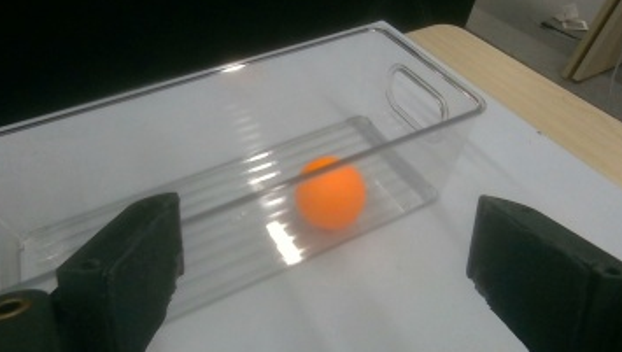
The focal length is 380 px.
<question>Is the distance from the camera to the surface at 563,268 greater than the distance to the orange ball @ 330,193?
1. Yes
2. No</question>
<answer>2.</answer>
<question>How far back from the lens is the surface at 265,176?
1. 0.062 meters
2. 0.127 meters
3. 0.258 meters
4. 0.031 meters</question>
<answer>3.</answer>
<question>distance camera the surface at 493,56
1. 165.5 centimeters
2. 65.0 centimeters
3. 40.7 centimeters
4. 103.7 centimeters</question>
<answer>3.</answer>
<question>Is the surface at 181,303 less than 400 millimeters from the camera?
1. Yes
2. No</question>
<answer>1.</answer>
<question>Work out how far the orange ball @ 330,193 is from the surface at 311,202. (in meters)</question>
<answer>0.010 meters</answer>
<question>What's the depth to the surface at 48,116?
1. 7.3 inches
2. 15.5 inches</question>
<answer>1.</answer>
